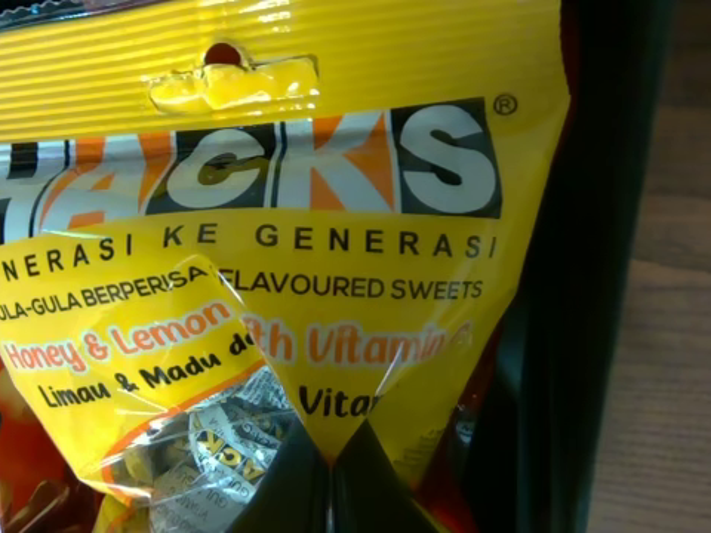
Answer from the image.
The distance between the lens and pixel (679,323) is 15.0 centimeters.
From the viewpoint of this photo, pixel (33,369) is 8.6 centimeters away.
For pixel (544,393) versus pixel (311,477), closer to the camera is pixel (311,477).
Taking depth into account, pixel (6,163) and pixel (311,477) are 8.4 centimeters apart.
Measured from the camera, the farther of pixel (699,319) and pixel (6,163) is pixel (699,319).
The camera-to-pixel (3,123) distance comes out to 9.0 centimeters.
